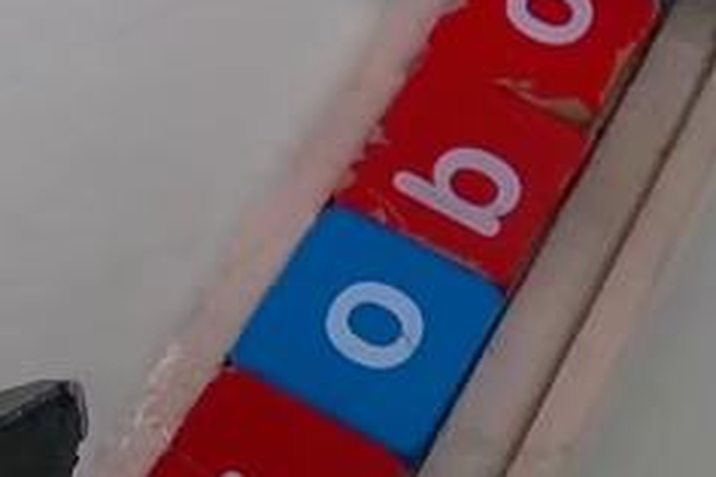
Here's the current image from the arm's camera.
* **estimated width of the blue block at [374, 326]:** 31 millimeters
